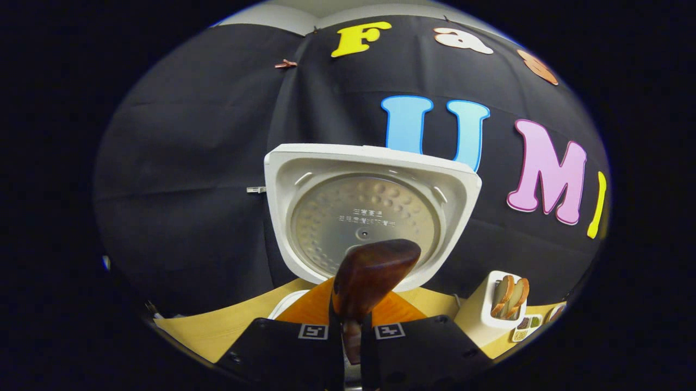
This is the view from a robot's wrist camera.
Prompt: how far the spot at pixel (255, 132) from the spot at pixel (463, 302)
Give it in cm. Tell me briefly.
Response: Close to 96.1 cm.

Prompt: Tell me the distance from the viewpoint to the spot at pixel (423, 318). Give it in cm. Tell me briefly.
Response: Estimated at 6.6 cm.

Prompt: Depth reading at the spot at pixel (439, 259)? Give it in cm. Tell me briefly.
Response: About 19.8 cm from the camera.

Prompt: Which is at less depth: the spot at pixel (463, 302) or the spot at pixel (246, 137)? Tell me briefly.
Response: Looks like the spot at pixel (463, 302).

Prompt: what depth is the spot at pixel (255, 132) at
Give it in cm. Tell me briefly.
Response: Around 56.9 cm.

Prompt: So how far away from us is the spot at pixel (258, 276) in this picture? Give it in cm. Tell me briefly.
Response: 78.8 cm from the camera.

